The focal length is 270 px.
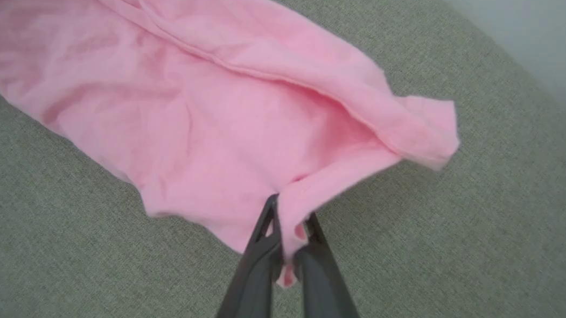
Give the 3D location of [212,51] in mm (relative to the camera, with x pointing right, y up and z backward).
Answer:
(-43, 66, -165)

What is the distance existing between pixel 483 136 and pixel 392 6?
12.9 cm

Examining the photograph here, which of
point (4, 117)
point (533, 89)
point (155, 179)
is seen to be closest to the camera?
point (155, 179)

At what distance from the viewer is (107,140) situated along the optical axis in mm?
165

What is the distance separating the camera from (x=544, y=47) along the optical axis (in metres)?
0.28

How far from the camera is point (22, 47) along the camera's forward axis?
177 millimetres

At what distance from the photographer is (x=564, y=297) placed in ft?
0.55

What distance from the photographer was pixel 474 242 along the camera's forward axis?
171 millimetres

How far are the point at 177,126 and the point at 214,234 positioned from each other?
70 millimetres

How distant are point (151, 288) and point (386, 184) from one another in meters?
0.16

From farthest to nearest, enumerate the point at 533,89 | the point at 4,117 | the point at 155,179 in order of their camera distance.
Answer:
the point at 533,89 > the point at 4,117 > the point at 155,179

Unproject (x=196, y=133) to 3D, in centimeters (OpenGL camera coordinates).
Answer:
(-5.2, 1.5, -16.3)

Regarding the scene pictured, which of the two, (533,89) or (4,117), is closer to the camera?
(4,117)

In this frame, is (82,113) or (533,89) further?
(533,89)

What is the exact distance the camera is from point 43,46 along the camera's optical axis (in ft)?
0.58

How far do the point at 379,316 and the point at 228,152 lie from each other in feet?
0.45

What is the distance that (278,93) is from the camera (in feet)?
0.52

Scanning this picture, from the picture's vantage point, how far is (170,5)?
0.572 feet

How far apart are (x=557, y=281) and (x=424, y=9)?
9.11 inches

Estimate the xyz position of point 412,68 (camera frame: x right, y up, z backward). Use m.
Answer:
(0.100, 0.070, -0.204)

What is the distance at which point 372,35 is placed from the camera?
8.27 inches

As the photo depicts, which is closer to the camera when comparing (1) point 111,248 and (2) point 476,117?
(1) point 111,248

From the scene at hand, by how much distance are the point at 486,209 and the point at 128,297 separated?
24.2 cm
